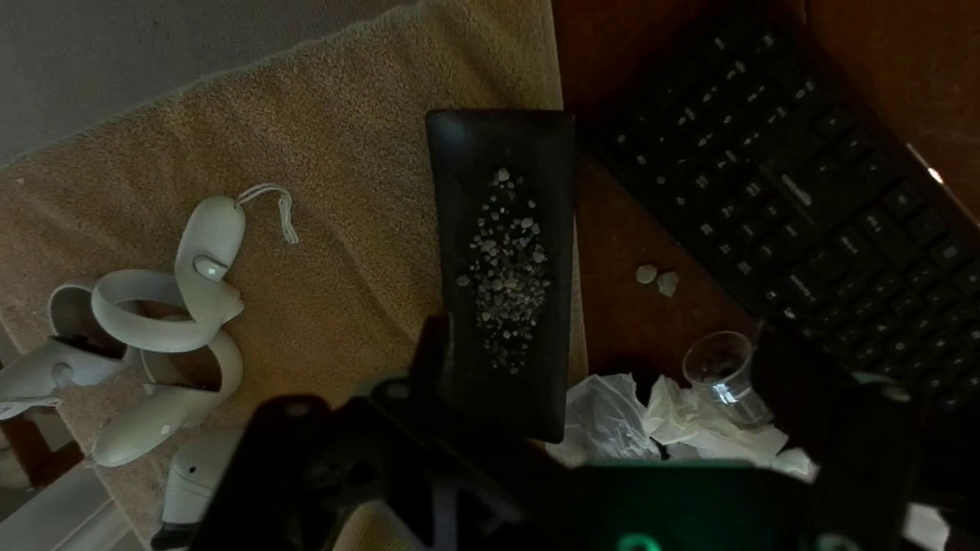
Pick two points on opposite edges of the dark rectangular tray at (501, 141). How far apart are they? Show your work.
Physical size ≈ 10.0 cm
Opposite edges: (442, 275), (571, 275)
Size in pixels = 571 - 442 = 129 px
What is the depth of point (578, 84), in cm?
37.9
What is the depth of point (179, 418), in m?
0.482
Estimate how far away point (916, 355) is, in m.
0.378
